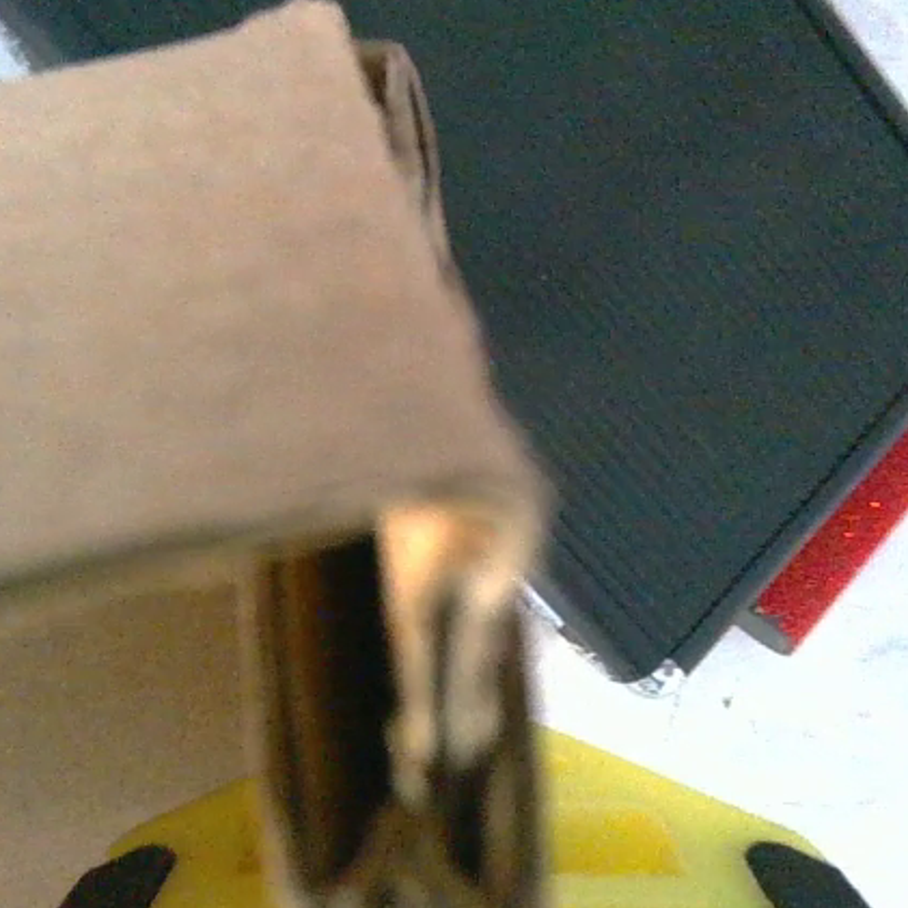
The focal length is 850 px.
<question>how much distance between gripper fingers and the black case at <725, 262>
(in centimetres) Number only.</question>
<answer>21.6</answer>
